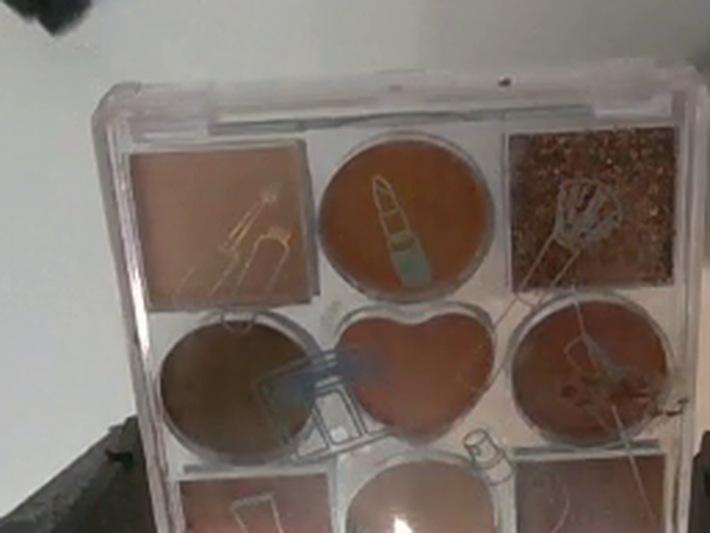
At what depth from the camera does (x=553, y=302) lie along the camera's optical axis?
0.122 metres

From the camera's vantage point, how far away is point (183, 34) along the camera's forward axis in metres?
0.385

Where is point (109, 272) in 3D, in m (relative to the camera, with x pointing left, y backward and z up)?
(0.080, -0.400, -0.002)

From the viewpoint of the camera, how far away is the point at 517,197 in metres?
0.118

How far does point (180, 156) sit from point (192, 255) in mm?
10

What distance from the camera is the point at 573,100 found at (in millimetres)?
115

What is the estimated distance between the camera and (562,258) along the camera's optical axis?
4.75 inches

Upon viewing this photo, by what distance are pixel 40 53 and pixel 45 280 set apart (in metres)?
0.074

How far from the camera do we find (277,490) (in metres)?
0.131

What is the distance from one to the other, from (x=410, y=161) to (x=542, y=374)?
2.7 centimetres

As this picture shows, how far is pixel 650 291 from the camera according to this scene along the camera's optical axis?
0.400ft

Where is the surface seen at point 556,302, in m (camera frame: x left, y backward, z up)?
(-0.021, -0.122, -0.004)

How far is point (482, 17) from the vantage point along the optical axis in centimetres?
36.2

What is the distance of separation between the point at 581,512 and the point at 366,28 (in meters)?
0.262

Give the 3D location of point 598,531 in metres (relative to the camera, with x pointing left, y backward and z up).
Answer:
(-0.027, -0.131, -0.030)

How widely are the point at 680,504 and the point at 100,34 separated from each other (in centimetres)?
30.4

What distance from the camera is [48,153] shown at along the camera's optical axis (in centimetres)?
40.1

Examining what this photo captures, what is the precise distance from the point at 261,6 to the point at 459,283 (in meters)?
0.272
